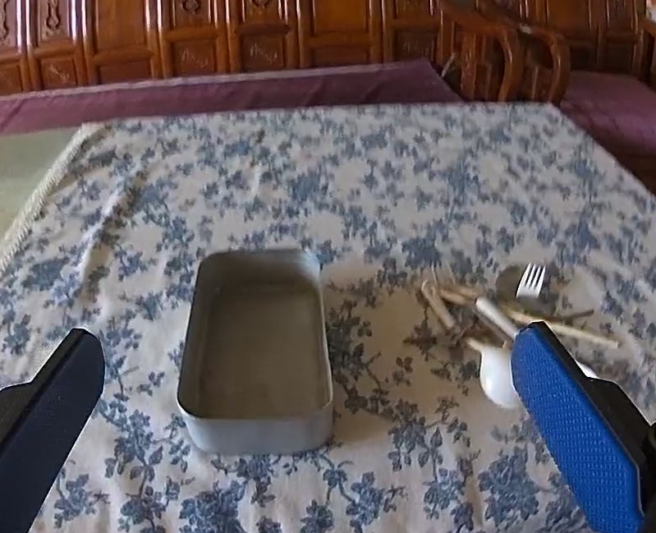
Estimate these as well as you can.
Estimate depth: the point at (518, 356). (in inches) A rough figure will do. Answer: The estimated depth of the point at (518, 356) from the camera is 5 inches.
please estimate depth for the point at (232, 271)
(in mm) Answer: The estimated depth of the point at (232, 271) from the camera is 533 millimetres.
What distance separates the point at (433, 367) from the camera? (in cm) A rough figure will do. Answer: The distance from the camera to the point at (433, 367) is 47 centimetres.
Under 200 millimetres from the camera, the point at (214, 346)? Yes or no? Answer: No.
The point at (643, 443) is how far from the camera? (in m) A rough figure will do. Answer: The depth of the point at (643, 443) is 0.08 metres.
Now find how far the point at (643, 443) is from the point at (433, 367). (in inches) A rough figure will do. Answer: A string stretched from the point at (433, 367) to the point at (643, 443) would measure 16 inches.
